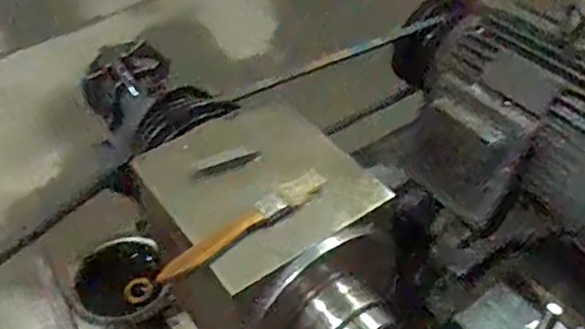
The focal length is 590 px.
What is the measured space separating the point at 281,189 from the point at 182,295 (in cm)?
30.6

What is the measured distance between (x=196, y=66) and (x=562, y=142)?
502mm

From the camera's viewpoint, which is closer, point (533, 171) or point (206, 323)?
point (533, 171)

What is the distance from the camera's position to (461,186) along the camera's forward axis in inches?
25.90

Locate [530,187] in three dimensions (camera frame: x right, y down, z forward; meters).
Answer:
(0.246, 0.024, 0.613)

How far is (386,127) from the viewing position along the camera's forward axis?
0.80 meters

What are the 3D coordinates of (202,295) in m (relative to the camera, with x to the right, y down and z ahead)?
(-0.107, 0.156, 0.703)

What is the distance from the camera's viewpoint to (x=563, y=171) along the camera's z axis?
594mm

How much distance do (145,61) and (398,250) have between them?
372mm

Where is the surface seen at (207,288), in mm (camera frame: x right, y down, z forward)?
(-101, 147, 701)

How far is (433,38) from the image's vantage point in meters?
0.77

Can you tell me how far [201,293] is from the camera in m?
0.70

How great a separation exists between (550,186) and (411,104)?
0.25m

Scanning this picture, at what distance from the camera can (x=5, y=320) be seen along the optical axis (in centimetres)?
148.1

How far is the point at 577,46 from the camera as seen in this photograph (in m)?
0.61

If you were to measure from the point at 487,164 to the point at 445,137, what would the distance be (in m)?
0.05

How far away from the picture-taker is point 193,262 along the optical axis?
43.4 cm

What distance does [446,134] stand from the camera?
65.3cm

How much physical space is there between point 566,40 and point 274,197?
1.221 ft

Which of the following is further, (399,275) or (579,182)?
(399,275)

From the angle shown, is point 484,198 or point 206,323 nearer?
point 484,198
